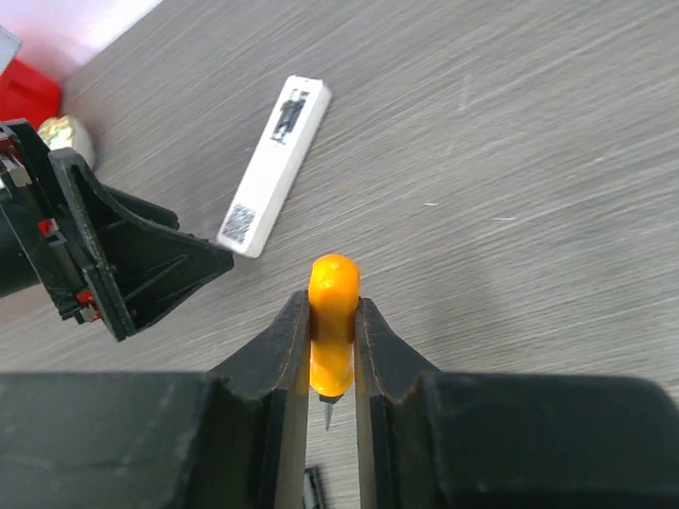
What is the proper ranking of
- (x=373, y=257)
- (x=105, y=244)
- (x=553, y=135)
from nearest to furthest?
(x=105, y=244)
(x=553, y=135)
(x=373, y=257)

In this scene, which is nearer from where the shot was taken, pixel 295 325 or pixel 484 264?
pixel 295 325

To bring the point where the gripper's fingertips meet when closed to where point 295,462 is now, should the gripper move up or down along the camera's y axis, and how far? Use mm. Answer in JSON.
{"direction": "down", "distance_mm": 25}

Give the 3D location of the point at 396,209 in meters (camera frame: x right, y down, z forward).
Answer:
(0.038, -0.031, 0.287)

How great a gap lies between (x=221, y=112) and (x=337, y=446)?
31.3 cm

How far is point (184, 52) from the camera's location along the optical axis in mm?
450

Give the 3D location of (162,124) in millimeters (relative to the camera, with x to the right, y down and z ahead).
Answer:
(-190, -138, 440)

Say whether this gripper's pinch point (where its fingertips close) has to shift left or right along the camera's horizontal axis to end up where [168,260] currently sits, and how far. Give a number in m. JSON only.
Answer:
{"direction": "left", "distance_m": 0.097}

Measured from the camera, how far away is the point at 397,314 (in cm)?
27.1

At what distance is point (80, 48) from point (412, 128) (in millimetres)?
518

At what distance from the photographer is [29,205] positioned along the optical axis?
0.652ft

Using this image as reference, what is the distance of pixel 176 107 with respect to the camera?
1.425 ft

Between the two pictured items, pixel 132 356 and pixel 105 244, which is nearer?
pixel 105 244

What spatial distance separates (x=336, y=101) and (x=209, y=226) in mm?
156

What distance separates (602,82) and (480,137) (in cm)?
7.3

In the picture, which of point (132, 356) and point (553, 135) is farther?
point (132, 356)

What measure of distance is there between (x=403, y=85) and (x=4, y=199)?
0.253 meters

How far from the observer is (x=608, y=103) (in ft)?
0.775

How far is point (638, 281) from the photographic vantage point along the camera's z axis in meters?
0.212

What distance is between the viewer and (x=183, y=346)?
35.7 cm

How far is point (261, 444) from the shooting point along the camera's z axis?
5.5 centimetres

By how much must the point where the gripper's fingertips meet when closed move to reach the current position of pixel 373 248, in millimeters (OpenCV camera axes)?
(26, -22, 140)

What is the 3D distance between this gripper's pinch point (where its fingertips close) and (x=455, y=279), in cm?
13.1

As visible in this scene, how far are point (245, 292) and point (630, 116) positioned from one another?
28.3cm

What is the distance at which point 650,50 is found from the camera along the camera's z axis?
0.232 metres

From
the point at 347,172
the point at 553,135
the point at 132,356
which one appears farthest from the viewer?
the point at 132,356

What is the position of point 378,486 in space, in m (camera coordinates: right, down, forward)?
(0.006, 0.036, 0.065)
